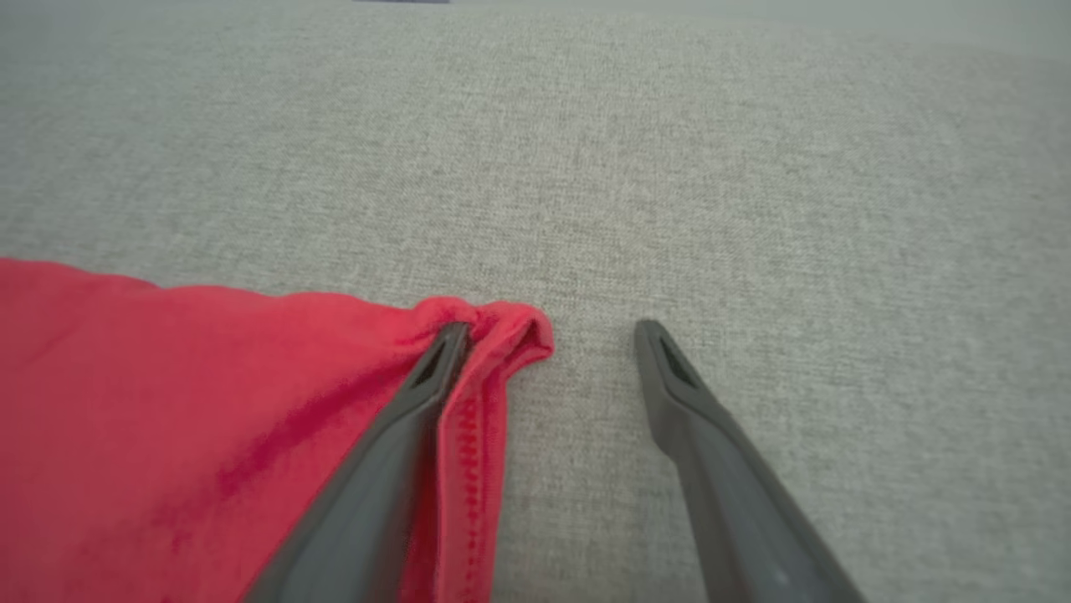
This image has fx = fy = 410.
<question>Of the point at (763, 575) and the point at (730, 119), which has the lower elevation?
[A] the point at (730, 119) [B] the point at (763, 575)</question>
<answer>A</answer>
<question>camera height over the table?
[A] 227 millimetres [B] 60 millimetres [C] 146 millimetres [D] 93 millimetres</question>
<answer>D</answer>
